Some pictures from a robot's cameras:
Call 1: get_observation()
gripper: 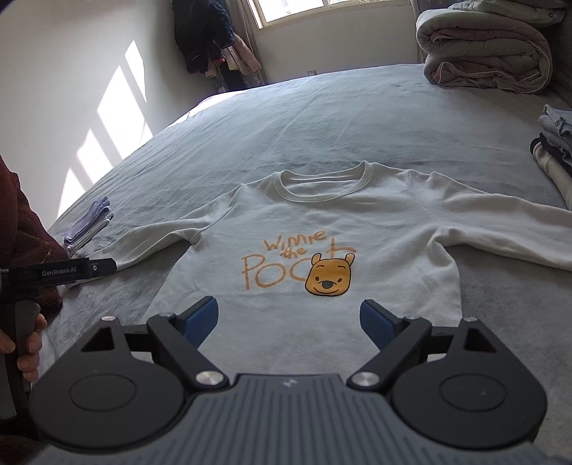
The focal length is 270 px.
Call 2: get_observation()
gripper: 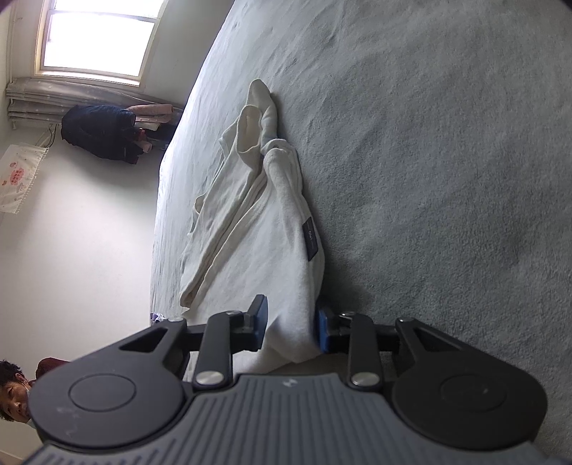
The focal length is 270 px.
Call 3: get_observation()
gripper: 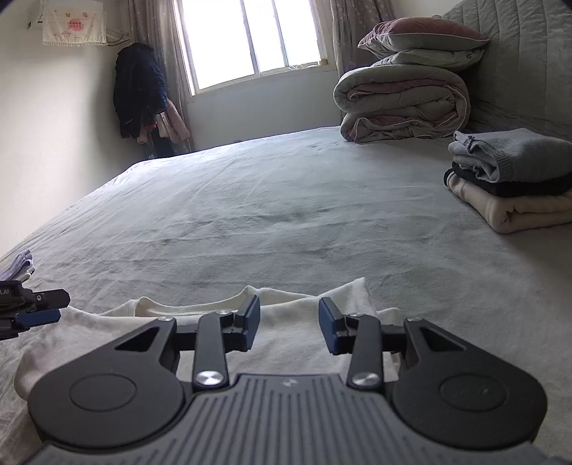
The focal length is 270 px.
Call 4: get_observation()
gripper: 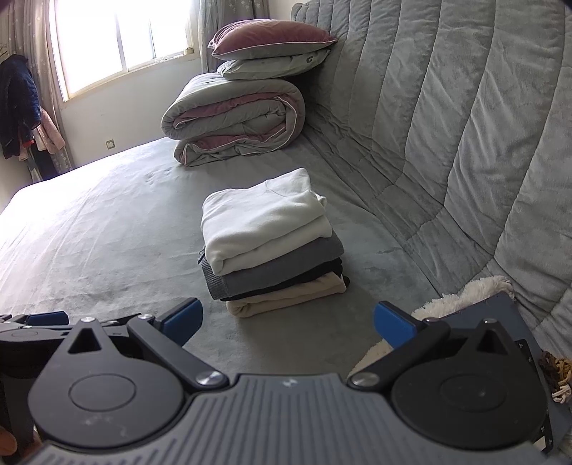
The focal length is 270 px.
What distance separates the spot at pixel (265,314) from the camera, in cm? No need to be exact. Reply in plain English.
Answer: It's about 43 cm away.
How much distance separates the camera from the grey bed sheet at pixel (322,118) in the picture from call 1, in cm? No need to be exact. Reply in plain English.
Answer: Estimated at 67 cm.
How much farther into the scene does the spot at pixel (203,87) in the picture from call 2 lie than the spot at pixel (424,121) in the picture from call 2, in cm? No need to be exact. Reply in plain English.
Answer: 84 cm more distance.
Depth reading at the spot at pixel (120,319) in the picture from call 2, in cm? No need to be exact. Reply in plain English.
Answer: Estimated at 171 cm.
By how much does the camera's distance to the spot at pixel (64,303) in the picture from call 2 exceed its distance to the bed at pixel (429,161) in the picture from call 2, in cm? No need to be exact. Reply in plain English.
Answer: The spot at pixel (64,303) in the picture from call 2 sits 134 cm further back.
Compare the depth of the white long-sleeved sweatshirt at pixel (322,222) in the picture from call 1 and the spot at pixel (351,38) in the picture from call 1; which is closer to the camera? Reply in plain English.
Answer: Going with the white long-sleeved sweatshirt at pixel (322,222) in the picture from call 1.
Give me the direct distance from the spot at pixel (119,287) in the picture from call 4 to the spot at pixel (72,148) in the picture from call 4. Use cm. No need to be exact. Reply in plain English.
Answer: roughly 248 cm
